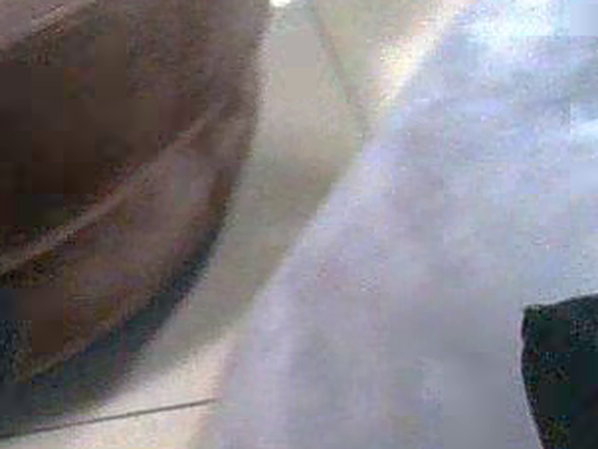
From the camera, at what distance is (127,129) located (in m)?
0.43

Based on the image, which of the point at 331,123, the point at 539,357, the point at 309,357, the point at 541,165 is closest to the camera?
the point at 539,357

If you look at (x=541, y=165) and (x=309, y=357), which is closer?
(x=541, y=165)

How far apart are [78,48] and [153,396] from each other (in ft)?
1.11

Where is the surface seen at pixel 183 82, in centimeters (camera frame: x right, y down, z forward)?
(-6.5, -7.9, 45.2)

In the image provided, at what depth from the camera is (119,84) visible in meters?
0.40

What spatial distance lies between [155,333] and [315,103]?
0.30m

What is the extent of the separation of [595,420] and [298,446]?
31.4 cm

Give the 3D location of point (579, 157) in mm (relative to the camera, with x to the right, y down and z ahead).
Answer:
(94, -22, 290)

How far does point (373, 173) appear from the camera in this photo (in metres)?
0.36

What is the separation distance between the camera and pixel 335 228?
378 mm

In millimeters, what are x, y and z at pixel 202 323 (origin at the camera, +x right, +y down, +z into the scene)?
(-79, 82, 658)

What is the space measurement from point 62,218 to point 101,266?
94 mm

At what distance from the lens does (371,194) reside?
0.36m

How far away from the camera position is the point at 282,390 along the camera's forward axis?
0.40 m

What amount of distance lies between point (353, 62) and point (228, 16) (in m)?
0.41

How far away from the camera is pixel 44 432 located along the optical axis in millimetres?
601

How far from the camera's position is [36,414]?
610 millimetres

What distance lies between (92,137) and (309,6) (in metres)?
0.56

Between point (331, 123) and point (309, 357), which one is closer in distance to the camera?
point (309, 357)

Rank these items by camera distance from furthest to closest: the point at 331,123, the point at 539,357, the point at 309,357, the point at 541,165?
the point at 331,123 → the point at 309,357 → the point at 541,165 → the point at 539,357

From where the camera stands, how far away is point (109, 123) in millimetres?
409

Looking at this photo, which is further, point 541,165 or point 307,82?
point 307,82
